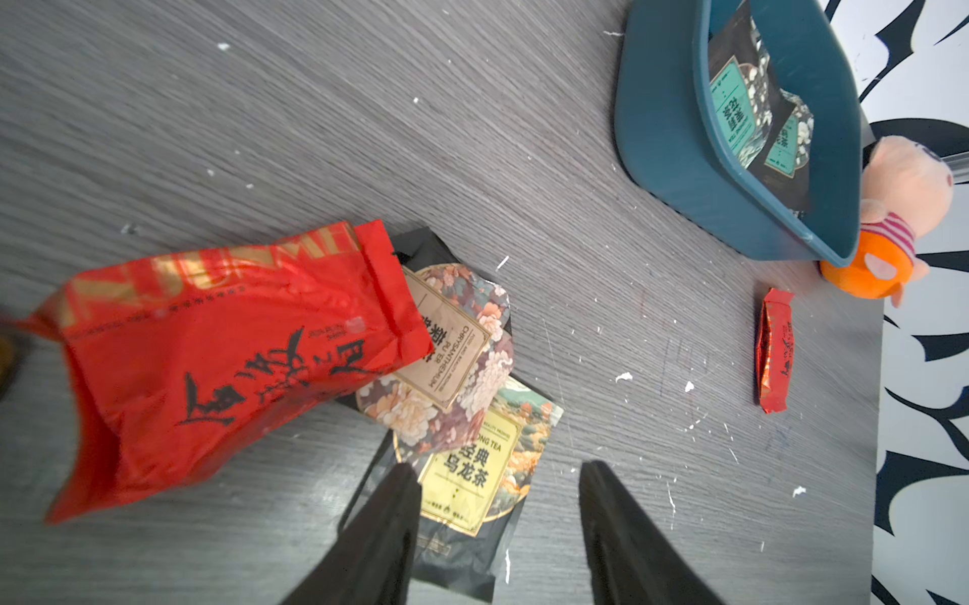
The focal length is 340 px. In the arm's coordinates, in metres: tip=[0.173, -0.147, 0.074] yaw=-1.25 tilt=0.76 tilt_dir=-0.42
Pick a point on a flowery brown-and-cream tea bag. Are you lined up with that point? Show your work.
Flowery brown-and-cream tea bag: at (432, 400)
Spot straight below the gripper: (420, 431)
Offset right in the image ≈ 0.005 m
Offset up in the image ≈ 0.011 m
Image right, in the arm's axes = (cos(yaw), sin(yaw)) = (cos(-1.25), sin(-1.25)) = (0.315, -0.949)
Image up, in the arm's axes = (-sin(yaw), cos(yaw)) = (0.949, 0.315)
Move = offset right · image right + offset up · image up = 0.005 · (0.315, -0.949) + 0.011 · (0.949, 0.315) = (0.012, -0.001) m
New position = tip + move = (0.173, -0.147) + (0.012, -0.001) = (0.185, -0.148) m
Distance to move = √(0.012² + (-0.001)²) = 0.012 m
Lined up (within 0.02 m)? 0.012 < 0.02, so yes
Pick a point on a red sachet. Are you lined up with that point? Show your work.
Red sachet: at (210, 341)
Spot straight below the gripper: (420, 431)
Offset right in the image ≈ -0.067 m
Offset up in the image ≈ 0.038 m
Image right, in the arm's axes = (cos(yaw), sin(yaw)) = (cos(-1.25), sin(-1.25)) = (0.315, -0.949)
Image up, in the arm's axes = (-sin(yaw), cos(yaw)) = (0.949, 0.315)
Move = offset right · image right + offset up · image up = -0.067 · (0.315, -0.949) + 0.038 · (0.949, 0.315) = (0.015, 0.076) m
New position = tip + move = (0.173, -0.147) + (0.015, 0.076) = (0.188, -0.071) m
Distance to move = √(0.015² + 0.076²) = 0.077 m
Lined up (within 0.02 m)? 0.077 ≥ 0.02, so no
